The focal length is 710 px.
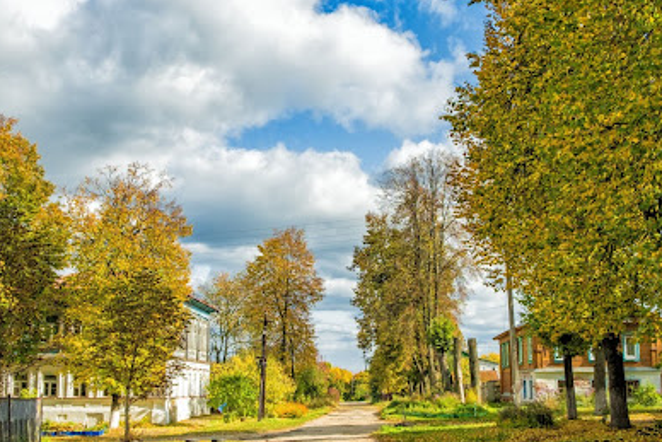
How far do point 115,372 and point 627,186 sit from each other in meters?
18.5

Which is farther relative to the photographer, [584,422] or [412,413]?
[412,413]

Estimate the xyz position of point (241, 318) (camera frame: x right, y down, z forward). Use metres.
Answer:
(-8.13, 8.87, 63.66)

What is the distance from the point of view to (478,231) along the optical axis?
20.9 meters

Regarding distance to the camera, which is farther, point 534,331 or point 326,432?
point 326,432

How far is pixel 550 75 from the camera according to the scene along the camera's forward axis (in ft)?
48.6

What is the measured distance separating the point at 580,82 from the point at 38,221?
88.0 feet

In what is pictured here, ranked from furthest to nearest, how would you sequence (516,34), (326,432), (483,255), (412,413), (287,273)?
1. (287,273)
2. (412,413)
3. (326,432)
4. (483,255)
5. (516,34)

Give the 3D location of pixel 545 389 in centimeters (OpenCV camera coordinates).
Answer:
(1523, 1205, 4986)

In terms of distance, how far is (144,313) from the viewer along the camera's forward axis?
72.7 ft

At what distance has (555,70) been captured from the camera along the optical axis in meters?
14.6

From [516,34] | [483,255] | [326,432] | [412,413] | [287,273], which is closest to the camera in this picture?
[516,34]

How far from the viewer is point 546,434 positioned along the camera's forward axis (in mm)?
22274

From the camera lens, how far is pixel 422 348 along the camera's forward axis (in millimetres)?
47821

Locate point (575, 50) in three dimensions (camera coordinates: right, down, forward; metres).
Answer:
(4.44, -3.08, 13.12)

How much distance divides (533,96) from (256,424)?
2633cm

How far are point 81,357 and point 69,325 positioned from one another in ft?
14.5

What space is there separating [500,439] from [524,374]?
3324 centimetres

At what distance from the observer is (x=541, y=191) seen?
17996mm

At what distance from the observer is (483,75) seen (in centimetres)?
1978

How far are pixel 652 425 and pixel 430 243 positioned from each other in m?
23.1

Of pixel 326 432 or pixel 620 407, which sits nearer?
pixel 620 407

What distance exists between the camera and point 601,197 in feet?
38.3
